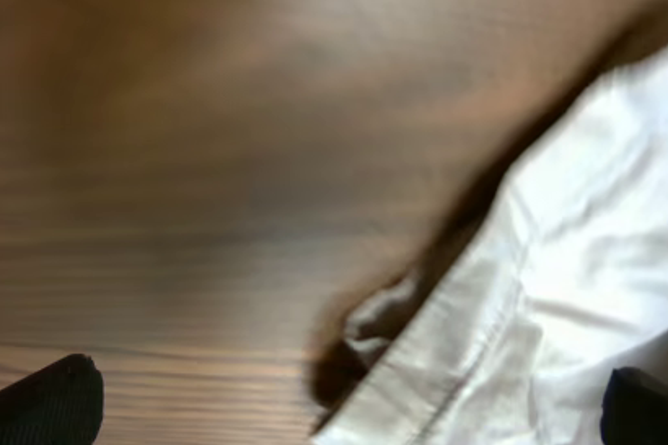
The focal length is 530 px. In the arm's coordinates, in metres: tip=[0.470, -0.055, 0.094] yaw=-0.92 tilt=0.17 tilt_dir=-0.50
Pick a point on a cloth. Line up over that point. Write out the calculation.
Cloth: pixel (667, 256)
Spot straight below the gripper: (307, 188)
Offset right in the image ≈ 0.142 m
Offset up in the image ≈ -0.031 m
Image right, in the arm's axes = (cos(yaw), sin(yaw)) = (cos(-0.92), sin(-0.92)) = (0.606, -0.796)
Image up, in the arm's axes = (-sin(yaw), cos(yaw)) = (0.796, 0.606)
Move = offset right · image right + offset up · image up = 0.142 · (0.606, -0.796) + (-0.031) · (0.796, 0.606) = (0.061, -0.132) m
Target = tip + move = (0.470, -0.055) + (0.061, -0.132) = (0.531, -0.187) m
Length of the move = √(0.061² + (-0.132)²) = 0.145 m
Lined up to begin with (within 0.02 m)? 0.145 ≥ 0.02, so no
